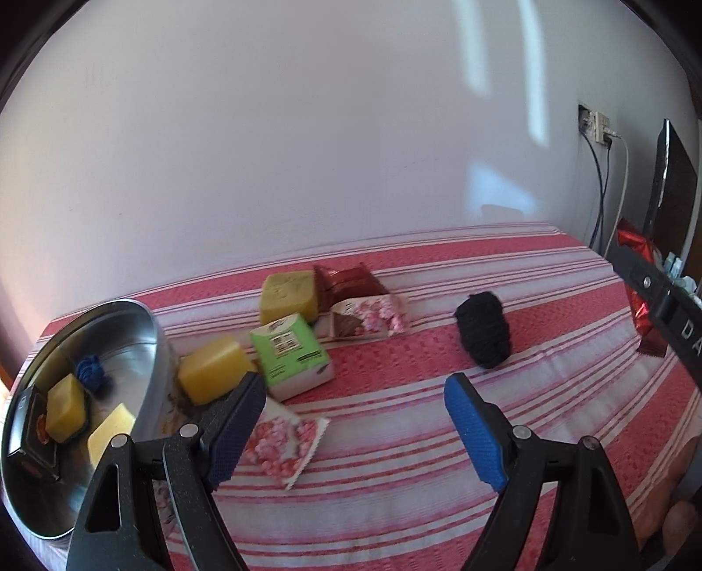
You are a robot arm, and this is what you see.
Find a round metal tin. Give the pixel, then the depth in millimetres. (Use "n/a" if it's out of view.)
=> (148, 333), 220 mm
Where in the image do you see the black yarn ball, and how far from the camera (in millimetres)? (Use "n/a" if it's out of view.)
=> (482, 333), 191 mm
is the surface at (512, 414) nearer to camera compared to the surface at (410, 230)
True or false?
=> true
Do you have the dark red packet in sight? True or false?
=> true
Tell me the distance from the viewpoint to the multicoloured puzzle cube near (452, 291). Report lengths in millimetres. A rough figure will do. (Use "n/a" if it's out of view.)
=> n/a
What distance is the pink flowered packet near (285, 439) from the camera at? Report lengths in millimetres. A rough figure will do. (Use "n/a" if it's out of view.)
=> Depth: 152 mm.
